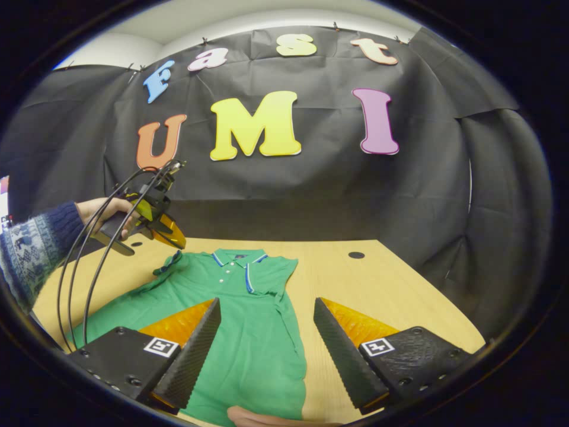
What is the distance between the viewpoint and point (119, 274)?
0.366 m

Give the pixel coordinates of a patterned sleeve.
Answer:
(28, 252)

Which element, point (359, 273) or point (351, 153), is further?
point (351, 153)

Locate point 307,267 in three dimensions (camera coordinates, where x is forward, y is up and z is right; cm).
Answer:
(48.7, -16.0, 6.2)

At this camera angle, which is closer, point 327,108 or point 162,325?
point 162,325

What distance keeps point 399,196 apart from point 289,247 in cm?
46.1

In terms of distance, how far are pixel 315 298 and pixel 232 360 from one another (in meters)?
0.217

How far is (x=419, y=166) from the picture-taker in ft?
1.896

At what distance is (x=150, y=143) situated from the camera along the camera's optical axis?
0.687 meters

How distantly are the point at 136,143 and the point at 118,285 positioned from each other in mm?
786

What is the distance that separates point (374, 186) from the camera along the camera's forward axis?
0.632 meters

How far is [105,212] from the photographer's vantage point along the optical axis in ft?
0.692

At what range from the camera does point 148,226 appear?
12.70 inches

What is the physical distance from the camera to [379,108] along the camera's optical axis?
56.6 cm

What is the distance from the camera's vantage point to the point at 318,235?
70.0 cm

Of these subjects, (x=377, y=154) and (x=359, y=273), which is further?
(x=377, y=154)

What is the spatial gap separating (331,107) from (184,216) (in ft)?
2.550

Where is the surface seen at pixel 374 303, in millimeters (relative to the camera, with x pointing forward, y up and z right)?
(312, -201, 185)
